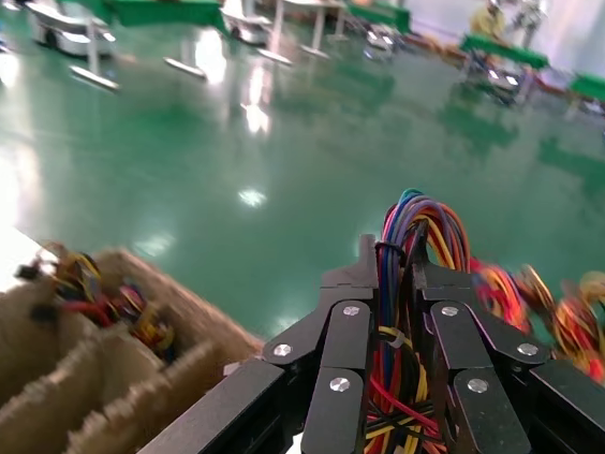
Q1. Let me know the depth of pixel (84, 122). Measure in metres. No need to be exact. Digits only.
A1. 3.3

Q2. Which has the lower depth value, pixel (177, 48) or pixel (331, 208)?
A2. pixel (331, 208)

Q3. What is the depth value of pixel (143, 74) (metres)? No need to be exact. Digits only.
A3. 4.4

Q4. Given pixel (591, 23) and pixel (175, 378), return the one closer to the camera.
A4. pixel (175, 378)

